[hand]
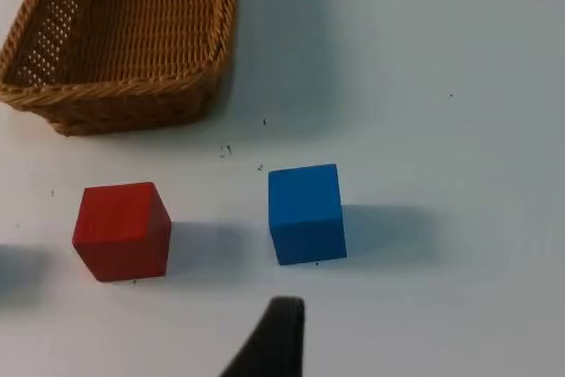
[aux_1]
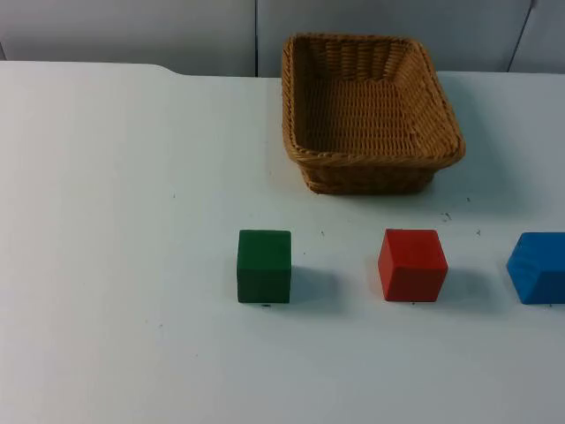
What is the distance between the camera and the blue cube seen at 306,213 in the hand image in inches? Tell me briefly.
17.1 inches, roughly.
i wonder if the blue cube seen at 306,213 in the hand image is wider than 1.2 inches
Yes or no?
Yes
